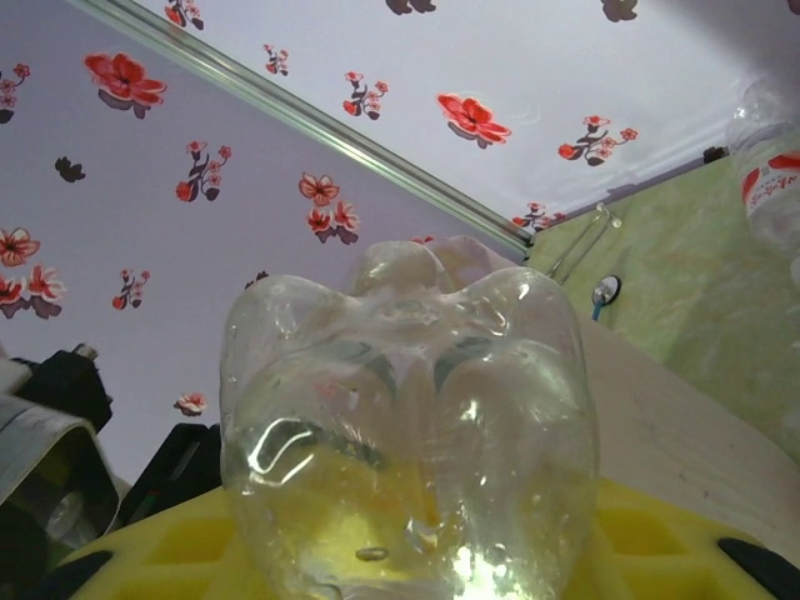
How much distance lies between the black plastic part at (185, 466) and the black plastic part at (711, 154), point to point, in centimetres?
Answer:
About 66.0 centimeters.
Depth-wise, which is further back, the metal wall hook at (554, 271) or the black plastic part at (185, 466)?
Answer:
The metal wall hook.
